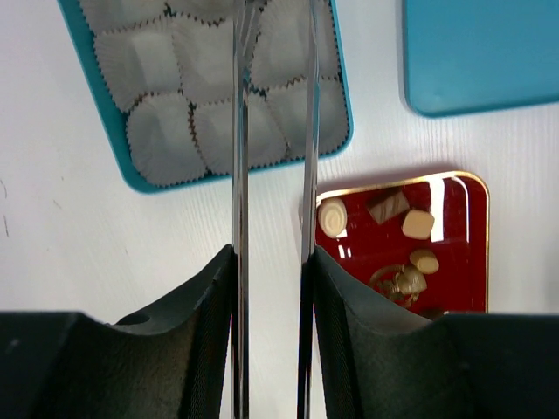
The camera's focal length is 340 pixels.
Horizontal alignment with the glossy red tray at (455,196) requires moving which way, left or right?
The glossy red tray at (455,196)? right.
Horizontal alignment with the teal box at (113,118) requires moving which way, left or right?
The teal box at (113,118)? left.
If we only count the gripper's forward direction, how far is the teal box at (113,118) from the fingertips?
The teal box at (113,118): 5.9in.
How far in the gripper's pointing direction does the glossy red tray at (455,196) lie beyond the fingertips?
5.1in.
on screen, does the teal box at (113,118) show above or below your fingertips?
The teal box at (113,118) appears above the fingertips in the photo.
